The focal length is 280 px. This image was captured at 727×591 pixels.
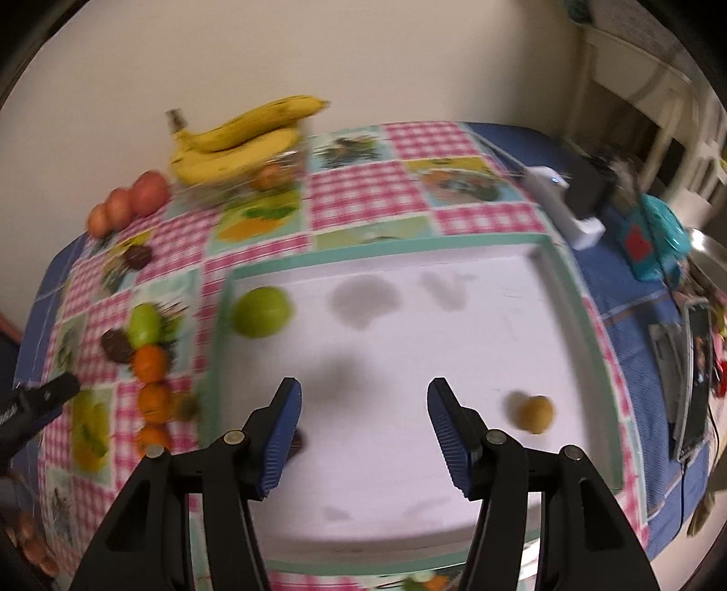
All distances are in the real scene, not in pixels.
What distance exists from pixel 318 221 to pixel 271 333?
0.13 metres

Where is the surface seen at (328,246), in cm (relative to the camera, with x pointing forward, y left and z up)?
(24.6, 3.0, 6.0)

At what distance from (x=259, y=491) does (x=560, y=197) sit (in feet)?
1.17

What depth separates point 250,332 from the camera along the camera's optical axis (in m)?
0.20

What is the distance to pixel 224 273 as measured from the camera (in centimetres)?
25.2

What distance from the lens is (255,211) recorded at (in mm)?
294

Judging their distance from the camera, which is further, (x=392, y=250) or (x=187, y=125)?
(x=187, y=125)

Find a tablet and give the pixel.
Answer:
[692, 373]

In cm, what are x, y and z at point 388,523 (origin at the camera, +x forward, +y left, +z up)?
(14.3, -1.7, -13.8)

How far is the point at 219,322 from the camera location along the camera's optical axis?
0.20m

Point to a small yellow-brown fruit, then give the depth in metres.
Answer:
(535,413), 0.148 metres

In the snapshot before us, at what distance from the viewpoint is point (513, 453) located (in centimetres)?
6.4

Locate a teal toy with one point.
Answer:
(653, 240)

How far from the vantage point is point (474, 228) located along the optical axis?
0.798 feet

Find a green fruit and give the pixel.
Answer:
[262, 311]

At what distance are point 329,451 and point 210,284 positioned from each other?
0.638ft

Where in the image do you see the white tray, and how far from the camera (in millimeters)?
(401, 447), 167 millimeters

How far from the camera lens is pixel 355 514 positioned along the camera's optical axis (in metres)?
0.15

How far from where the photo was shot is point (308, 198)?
290 mm

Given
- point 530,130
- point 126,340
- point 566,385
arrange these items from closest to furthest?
point 566,385, point 126,340, point 530,130

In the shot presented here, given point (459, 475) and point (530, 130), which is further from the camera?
point (530, 130)

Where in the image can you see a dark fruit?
[297, 445]

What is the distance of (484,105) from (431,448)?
1.681 feet
